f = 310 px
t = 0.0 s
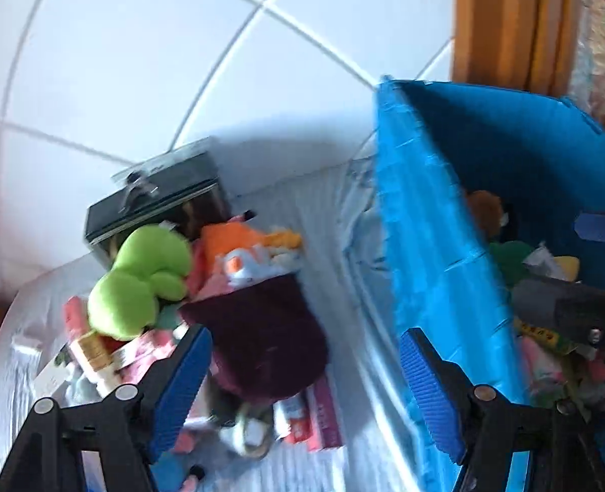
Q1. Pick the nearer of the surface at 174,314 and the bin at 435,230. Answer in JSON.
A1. {"result": "bin at 435,230"}

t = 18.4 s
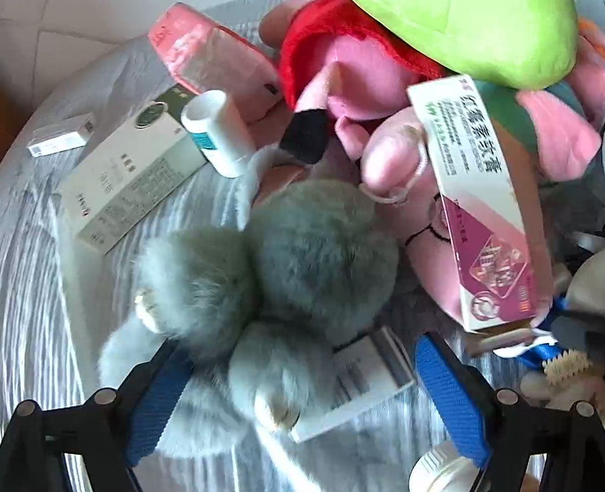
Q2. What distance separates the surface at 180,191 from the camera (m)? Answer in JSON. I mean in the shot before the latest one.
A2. {"result_m": 0.494}

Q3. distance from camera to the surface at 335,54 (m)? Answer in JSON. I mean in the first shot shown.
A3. {"result_m": 0.573}

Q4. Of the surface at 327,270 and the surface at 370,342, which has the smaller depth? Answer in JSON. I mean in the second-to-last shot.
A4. {"result": "surface at 370,342"}

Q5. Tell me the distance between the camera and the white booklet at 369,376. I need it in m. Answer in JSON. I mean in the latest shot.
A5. {"result_m": 0.125}

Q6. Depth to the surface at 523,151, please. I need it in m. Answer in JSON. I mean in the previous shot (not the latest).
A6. {"result_m": 0.501}

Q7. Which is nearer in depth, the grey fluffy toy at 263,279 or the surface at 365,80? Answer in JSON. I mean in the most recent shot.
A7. {"result": "grey fluffy toy at 263,279"}

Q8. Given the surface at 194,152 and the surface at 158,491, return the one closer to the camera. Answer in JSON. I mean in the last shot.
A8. {"result": "surface at 158,491"}

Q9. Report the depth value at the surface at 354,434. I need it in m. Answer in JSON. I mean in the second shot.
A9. {"result_m": 0.139}

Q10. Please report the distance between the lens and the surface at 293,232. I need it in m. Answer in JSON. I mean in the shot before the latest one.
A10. {"result_m": 0.597}

